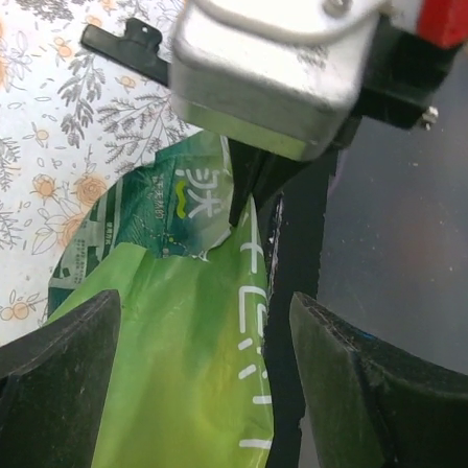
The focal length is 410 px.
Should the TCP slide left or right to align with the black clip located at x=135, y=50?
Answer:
left
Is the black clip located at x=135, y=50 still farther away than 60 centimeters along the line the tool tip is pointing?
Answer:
no
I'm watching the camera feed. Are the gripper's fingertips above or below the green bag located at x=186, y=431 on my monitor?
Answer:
above
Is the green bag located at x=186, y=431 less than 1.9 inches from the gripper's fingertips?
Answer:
no
